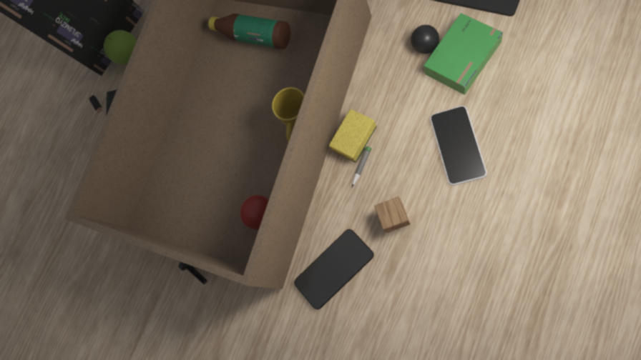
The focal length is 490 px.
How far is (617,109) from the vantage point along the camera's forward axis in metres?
0.871

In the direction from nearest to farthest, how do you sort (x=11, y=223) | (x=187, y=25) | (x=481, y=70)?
1. (x=481, y=70)
2. (x=187, y=25)
3. (x=11, y=223)

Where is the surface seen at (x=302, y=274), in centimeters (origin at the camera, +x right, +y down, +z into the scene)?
(-3.5, 18.3, 94.5)

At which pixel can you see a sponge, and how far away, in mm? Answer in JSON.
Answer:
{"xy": [353, 135], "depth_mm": 956}

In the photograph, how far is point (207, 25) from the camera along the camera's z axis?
1156 mm

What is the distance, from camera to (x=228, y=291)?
3.236 ft

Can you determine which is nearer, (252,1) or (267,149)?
(267,149)

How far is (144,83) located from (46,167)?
383 mm

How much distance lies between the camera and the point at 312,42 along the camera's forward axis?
3.504ft

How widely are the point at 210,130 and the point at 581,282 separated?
78.2cm

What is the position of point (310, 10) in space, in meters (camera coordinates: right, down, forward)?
(-0.021, -0.375, 1.080)

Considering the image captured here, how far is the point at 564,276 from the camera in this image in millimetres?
831

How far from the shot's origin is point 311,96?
0.850 meters

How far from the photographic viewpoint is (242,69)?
3.609 ft

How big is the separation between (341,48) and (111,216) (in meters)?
0.585

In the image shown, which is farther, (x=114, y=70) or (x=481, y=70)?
(x=114, y=70)

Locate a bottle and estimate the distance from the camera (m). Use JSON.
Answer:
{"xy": [253, 30], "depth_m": 1.050}

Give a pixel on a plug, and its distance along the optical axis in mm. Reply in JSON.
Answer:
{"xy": [95, 103], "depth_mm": 1182}

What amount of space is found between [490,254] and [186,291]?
604mm

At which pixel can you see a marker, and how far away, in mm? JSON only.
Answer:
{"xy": [361, 164], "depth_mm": 962}

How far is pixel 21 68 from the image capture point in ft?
4.234
